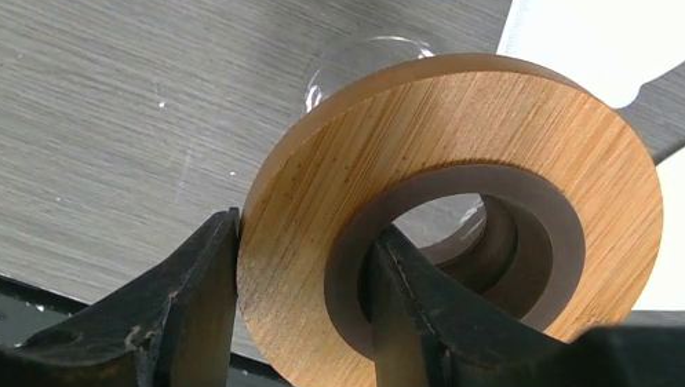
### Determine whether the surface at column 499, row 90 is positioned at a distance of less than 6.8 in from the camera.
Yep.

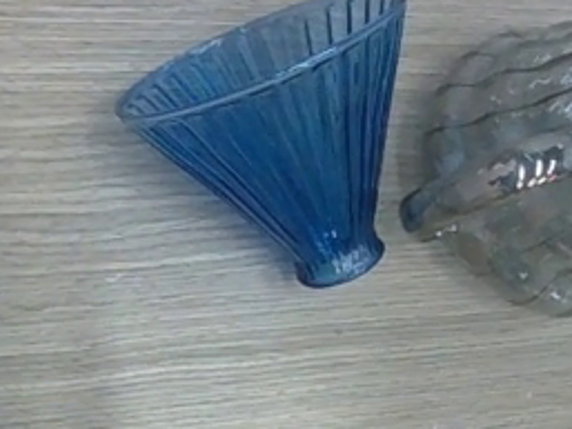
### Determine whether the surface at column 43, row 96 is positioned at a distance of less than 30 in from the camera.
Yep.

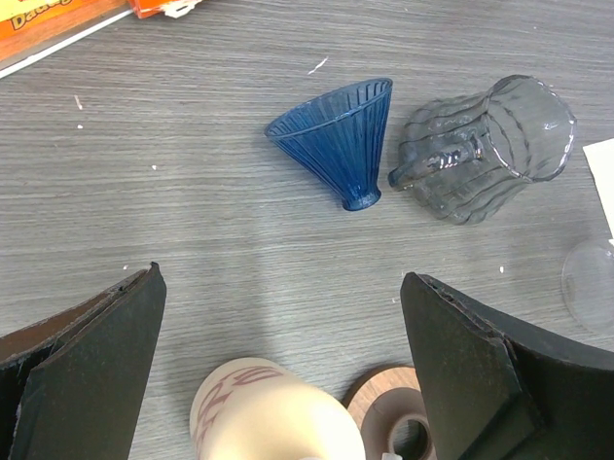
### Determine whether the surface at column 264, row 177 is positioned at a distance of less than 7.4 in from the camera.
Nope.

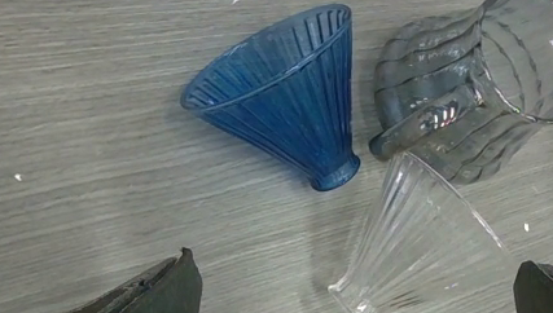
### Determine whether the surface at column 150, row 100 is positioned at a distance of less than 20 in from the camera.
Yep.

